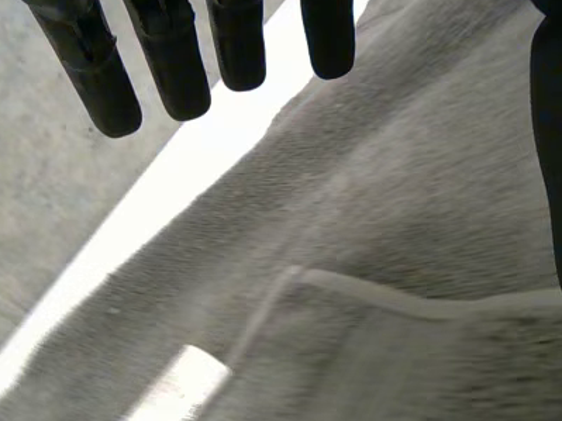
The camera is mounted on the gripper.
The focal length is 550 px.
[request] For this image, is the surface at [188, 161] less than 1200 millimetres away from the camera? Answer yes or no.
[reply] Yes.
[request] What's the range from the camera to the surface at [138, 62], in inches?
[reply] About 28.4 inches.
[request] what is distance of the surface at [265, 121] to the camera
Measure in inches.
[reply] About 19.3 inches.
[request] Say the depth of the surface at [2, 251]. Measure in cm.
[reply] About 60.3 centimetres.
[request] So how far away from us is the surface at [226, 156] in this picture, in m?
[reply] About 0.498 metres.
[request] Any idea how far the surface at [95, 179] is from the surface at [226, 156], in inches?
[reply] About 9.7 inches.
